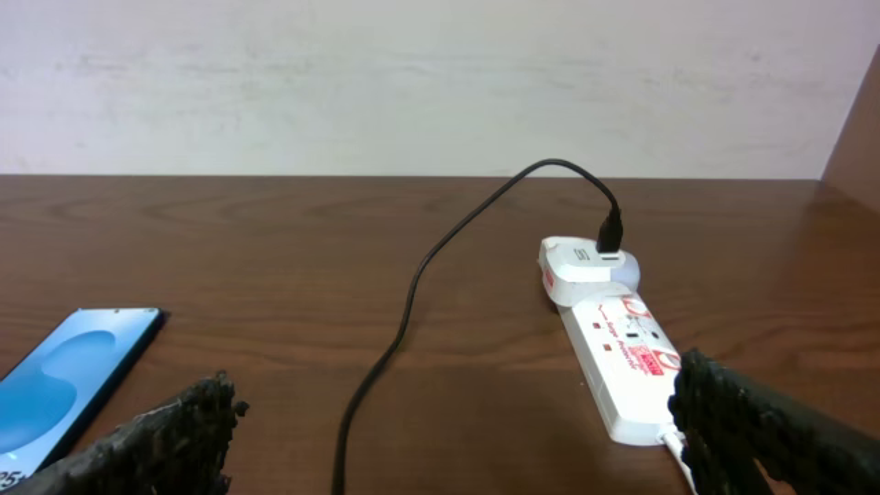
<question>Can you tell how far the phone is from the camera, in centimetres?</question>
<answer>29.0 cm</answer>
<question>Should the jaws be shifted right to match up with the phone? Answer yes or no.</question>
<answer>No</answer>
